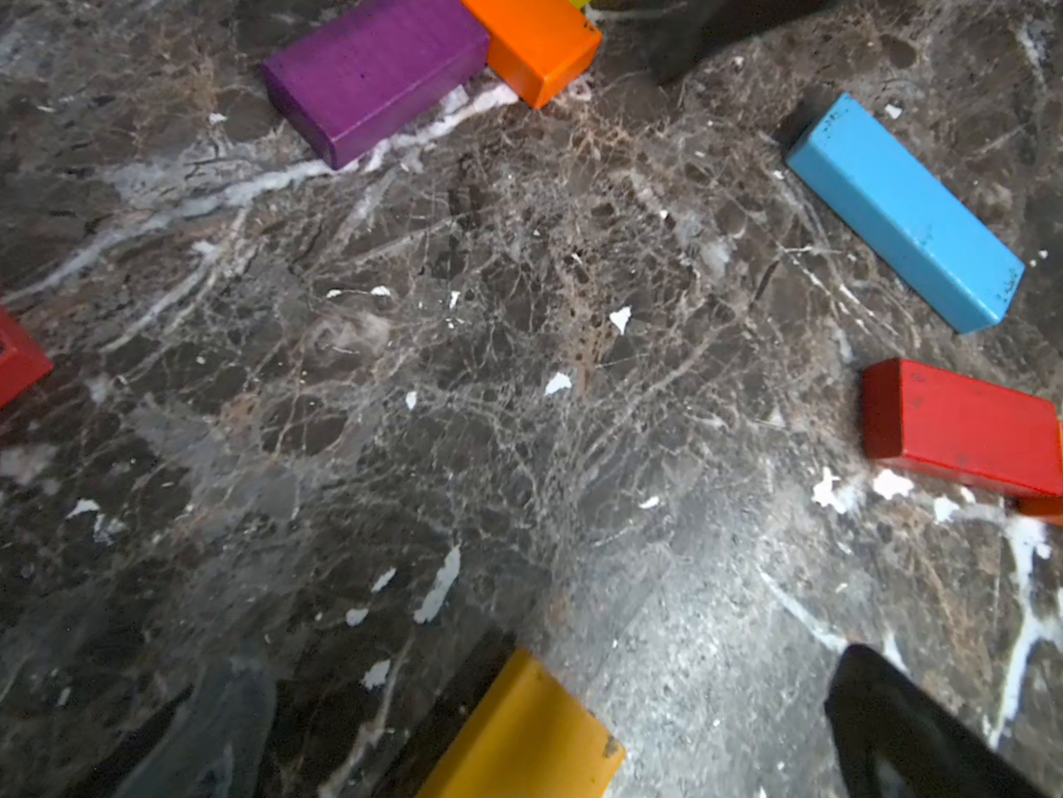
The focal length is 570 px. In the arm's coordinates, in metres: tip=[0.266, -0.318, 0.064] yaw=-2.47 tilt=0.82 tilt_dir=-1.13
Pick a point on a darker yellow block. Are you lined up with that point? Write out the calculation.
Darker yellow block: pixel (504, 772)
Where the gripper would land if lowered straight down: (491, 634)
Offset right in the image ≈ 0.001 m
Offset up in the image ≈ -0.024 m
Image right, in the arm's axes = (cos(yaw), sin(yaw)) = (cos(-2.47), sin(-2.47)) = (-0.783, -0.622)
Image up, in the arm's axes = (-sin(yaw), cos(yaw)) = (0.622, -0.783)
Move = offset right × image right + offset up × image up = 0.001 × (-0.783, -0.622) + (-0.024) × (0.622, -0.783) = (-0.016, 0.018) m
New position = tip + move = (0.266, -0.318) + (-0.016, 0.018) = (0.250, -0.300) m
Length of the move = √((-0.016)² + 0.018²) = 0.024 m
Lined up (within 0.02 m)? 0.024 ≥ 0.02, so no
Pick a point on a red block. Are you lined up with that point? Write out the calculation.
Red block: pixel (958, 429)
Where the gripper would land if lowered straight down: (491, 634)
Offset right in the image ≈ 0.140 m
Offset up in the image ≈ 0.051 m
Image right, in the arm's axes = (cos(yaw), sin(yaw)) = (cos(-2.47), sin(-2.47)) = (-0.783, -0.622)
Image up, in the arm's axes = (-sin(yaw), cos(yaw)) = (0.622, -0.783)
Move = offset right × image right + offset up × image up = 0.140 × (-0.783, -0.622) + 0.051 × (0.622, -0.783) = (-0.078, -0.127) m
New position = tip + move = (0.266, -0.318) + (-0.078, -0.127) = (0.188, -0.445) m
Length of the move = √((-0.078)² + (-0.127)²) = 0.149 m
Lined up (within 0.02 m)? 0.149 ≥ 0.02, so no
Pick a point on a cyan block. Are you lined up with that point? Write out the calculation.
Cyan block: pixel (903, 216)
Where the gripper would land if lowered straight down: (491, 634)
Offset right in the image ≈ 0.134 m
Offset up in the image ≈ 0.117 m
Image right, in the arm's axes = (cos(yaw), sin(yaw)) = (cos(-2.47), sin(-2.47)) = (-0.783, -0.622)
Image up, in the arm's axes = (-sin(yaw), cos(yaw)) = (0.622, -0.783)
Move = offset right × image right + offset up × image up = 0.134 × (-0.783, -0.622) + 0.117 × (0.622, -0.783) = (-0.032, -0.175) m
New position = tip + move = (0.266, -0.318) + (-0.032, -0.175) = (0.234, -0.493) m
Length of the move = √((-0.032)² + (-0.175)²) = 0.178 m
Lined up (within 0.02 m)? 0.178 ≥ 0.02, so no
